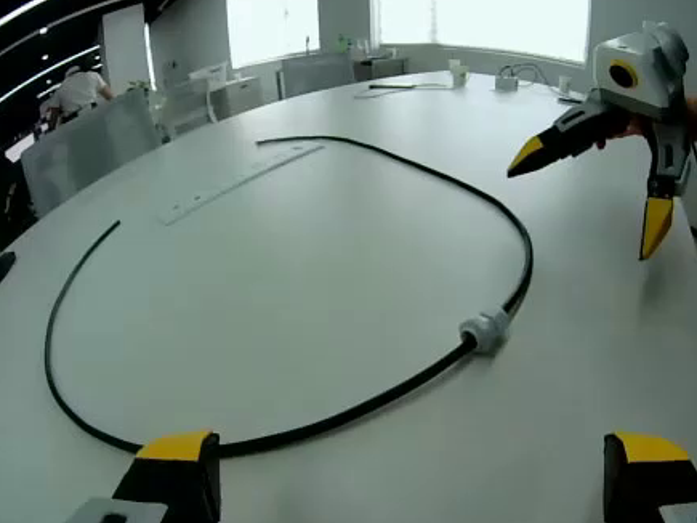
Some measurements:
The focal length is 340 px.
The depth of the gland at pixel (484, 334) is 183 mm.
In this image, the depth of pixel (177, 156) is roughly 706 mm.
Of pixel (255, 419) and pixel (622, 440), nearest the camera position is pixel (622, 440).
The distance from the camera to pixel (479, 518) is 112 mm.
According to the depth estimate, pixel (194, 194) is 468 mm from the camera.
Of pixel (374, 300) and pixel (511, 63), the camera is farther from pixel (511, 63).
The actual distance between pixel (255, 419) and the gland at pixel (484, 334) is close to 143 mm.
